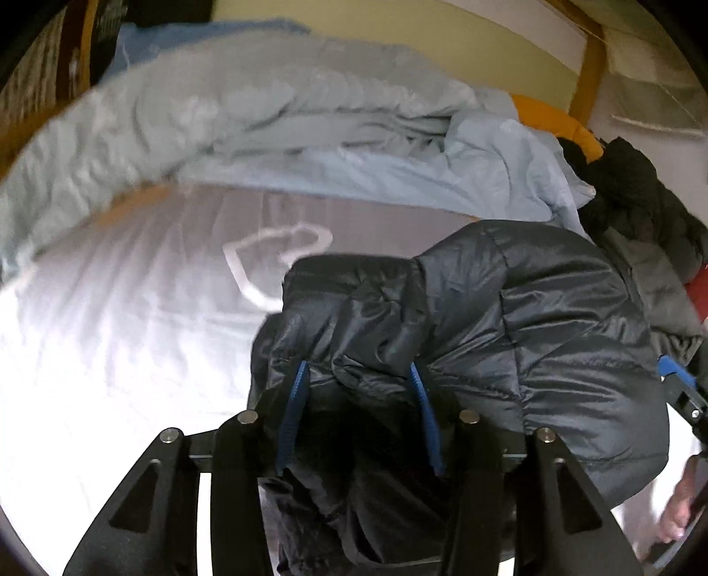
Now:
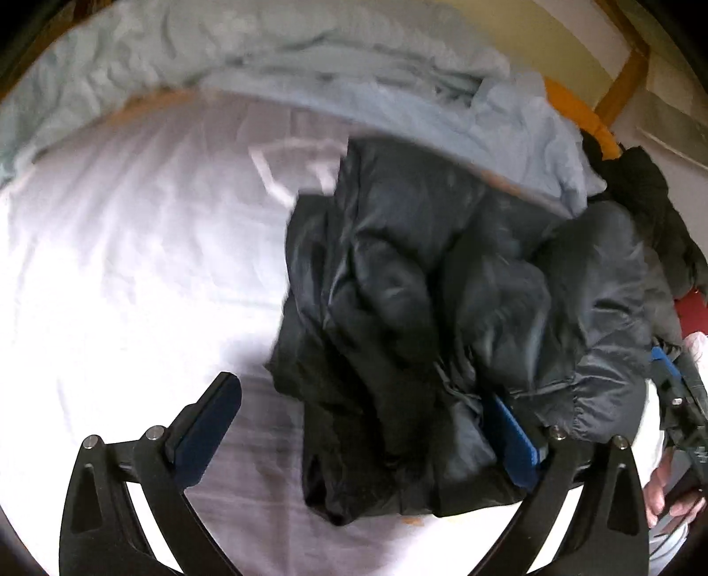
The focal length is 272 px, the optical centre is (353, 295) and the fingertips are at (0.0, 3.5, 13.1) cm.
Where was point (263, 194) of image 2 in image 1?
[237, 298]
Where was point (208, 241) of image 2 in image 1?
[191, 353]
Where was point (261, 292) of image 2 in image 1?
[239, 400]
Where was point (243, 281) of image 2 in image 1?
[223, 392]
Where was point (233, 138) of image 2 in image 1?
[209, 238]
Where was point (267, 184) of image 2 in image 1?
[242, 287]
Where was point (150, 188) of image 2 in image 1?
[137, 300]
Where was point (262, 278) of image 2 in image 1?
[240, 386]
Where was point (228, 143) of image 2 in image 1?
[204, 244]
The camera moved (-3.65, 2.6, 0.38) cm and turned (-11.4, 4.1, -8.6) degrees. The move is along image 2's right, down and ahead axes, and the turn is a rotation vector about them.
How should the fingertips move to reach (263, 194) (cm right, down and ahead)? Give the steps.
In image 1: (237, 298)
Lens distortion: small
With the camera's turn undone = (237, 298) rotated by (11.4, -4.1, 8.6) degrees = (215, 222)
Disparity in x = 215 - 263 = -48 px
Pixels from centre = 215 - 353 = -138 px
Depth = (focal length * move right - pixels from centre * move ahead) / disparity = (272 * (-3.65) - (-138) * 0.38) / (-48) = (-992.8 - (-52.44)) / (-48) = -940.36 / (-48) = 19.6 cm
Right of the camera: about -7.1 cm
Down from the camera: about -8.0 cm
From the fingertips = (right, down, depth) - fingertips = (-7.1, -8.0, 19.6) - (0.0, 3.5, 13.1) = (-7.1, -11.5, 6.5) cm
Between the fingers? no
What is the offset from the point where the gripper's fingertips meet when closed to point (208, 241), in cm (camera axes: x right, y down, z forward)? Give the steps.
In image 1: (191, 353)
Lens distortion: too large to triangulate
Depth by eye: about 16.1 cm
Right of the camera: about -9.7 cm
Down from the camera: about -3.6 cm
From the fingertips = (right, down, depth) - fingertips = (-9.7, -3.6, 16.1) - (0.0, 3.5, 13.1) = (-9.7, -7.1, 3.0) cm
Between the fingers? no
